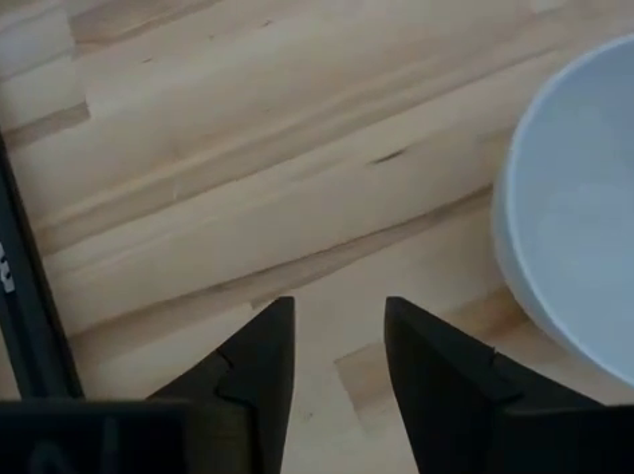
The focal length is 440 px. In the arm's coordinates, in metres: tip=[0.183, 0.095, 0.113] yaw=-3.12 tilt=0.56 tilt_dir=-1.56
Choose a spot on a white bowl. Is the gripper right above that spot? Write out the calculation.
White bowl: at (611, 196)
Going straight down, the gripper lands at: (322, 331)
Error right in the image: about 0.157 m
Error up in the image: about 0.070 m
Image right, in the arm's axes = (cos(yaw), sin(yaw)) = (cos(-3.12), sin(-3.12)) = (-1.000, -0.022)
Image up, in the arm's axes = (-sin(yaw), cos(yaw)) = (0.022, -1.000)
Move = error right * image right + error up * image up = 0.157 * (-1.000, -0.022) + 0.070 * (0.022, -1.000) = (-0.155, -0.073) m
Target = tip + move = (0.183, 0.095) + (-0.155, -0.073) = (0.028, 0.022) m
Distance to move = sqrt((-0.155)^2 + (-0.073)^2) = 0.171 m
Lined up (within 0.02 m)? 0.171 >= 0.02, so no
